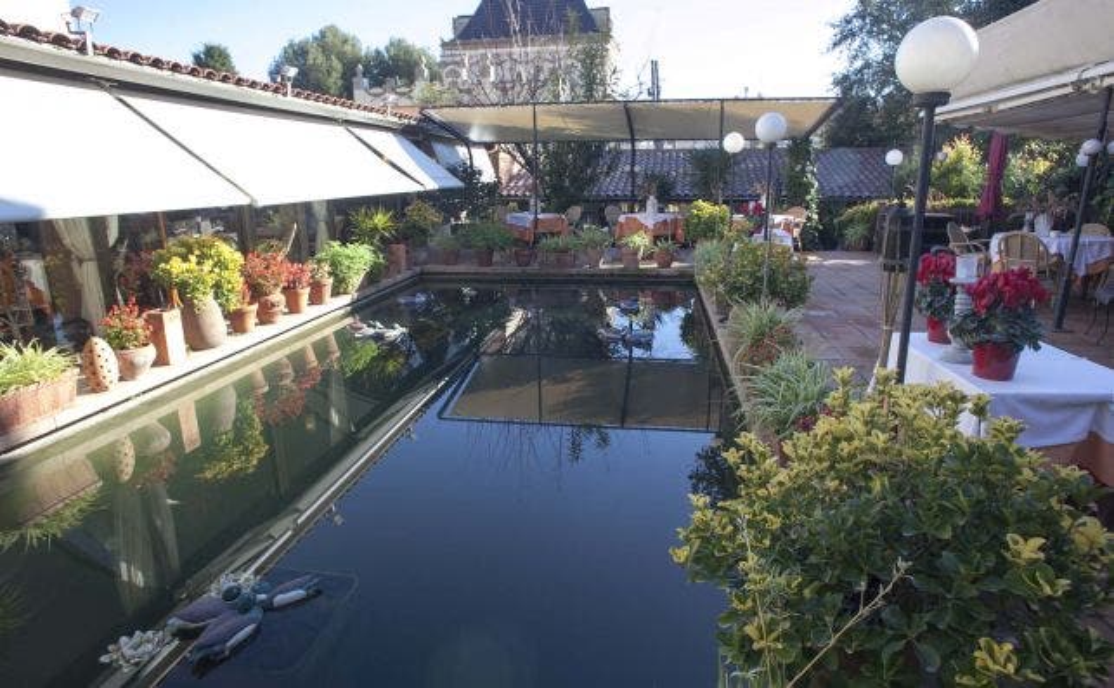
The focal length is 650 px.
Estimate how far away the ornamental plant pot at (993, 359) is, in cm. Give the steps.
Endpoints: (971, 358), (1019, 358)
Physical size ≈ 24.2 cm
Apparent size = 1019 − 971 = 48 px
Depth = focal length × physical size ÷ apparent size = 650 × 24.2 ÷ 48 = 327.7 cm
